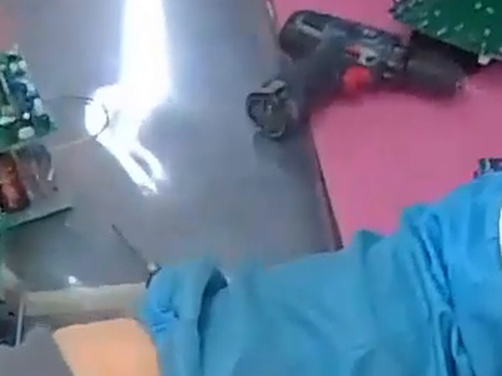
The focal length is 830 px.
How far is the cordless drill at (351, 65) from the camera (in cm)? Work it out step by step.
Edge pixels: (246, 114), (454, 59)
Actual size ≈ 21.7 cm
Size in the image = √((454 − 246)² + (114 − 59)²) = 215 px
Distance from the camera = focal length × actual size / size in the image = 830 × 21.7 / 215 = 83.8 cm
